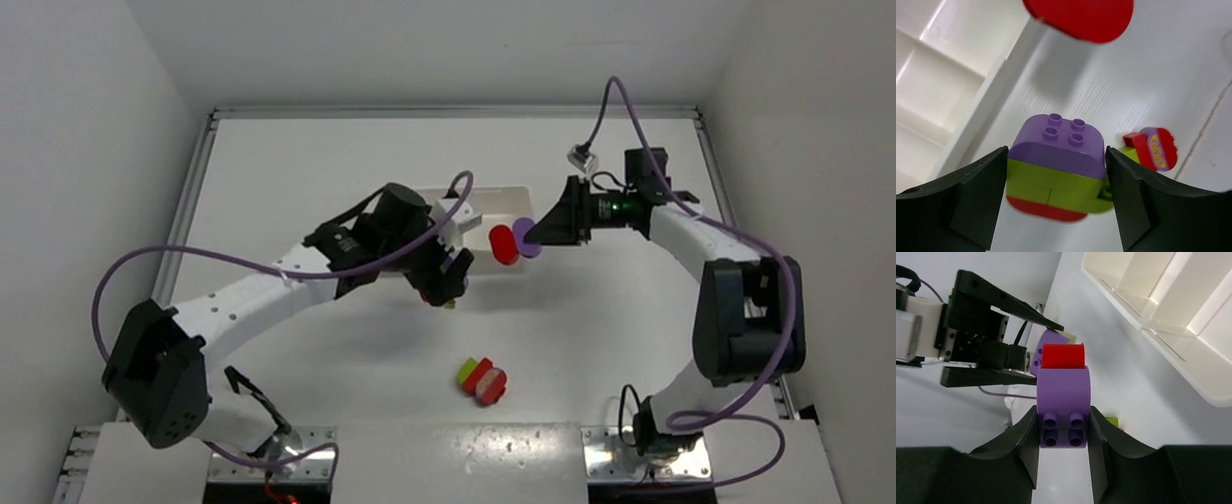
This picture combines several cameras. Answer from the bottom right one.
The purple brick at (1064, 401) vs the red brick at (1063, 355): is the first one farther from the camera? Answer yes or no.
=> no
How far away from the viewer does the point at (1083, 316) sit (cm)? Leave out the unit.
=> 51.5
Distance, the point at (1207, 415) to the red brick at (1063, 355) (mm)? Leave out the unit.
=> 193
